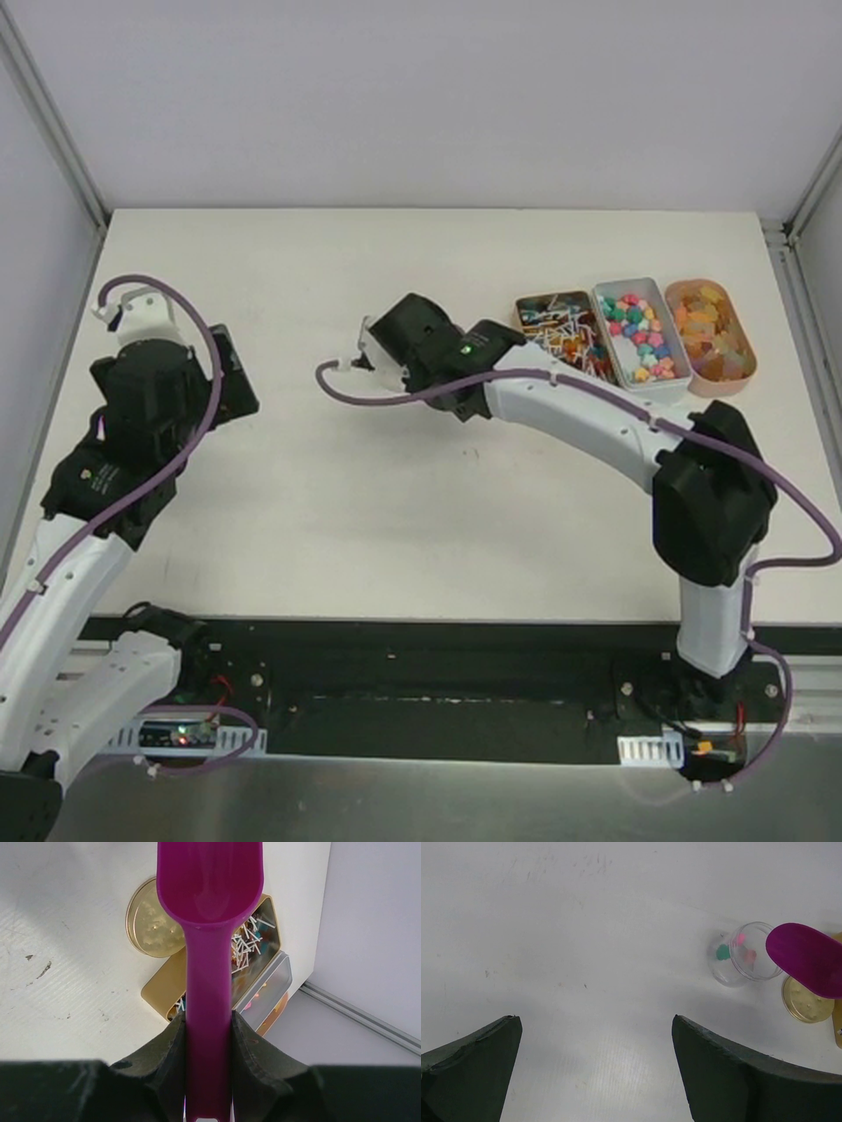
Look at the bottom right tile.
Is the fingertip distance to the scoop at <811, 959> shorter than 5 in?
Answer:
Nope
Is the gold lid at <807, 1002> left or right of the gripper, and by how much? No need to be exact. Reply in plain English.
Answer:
About 13 in right.
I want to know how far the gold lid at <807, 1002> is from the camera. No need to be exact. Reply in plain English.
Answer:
About 16 in.
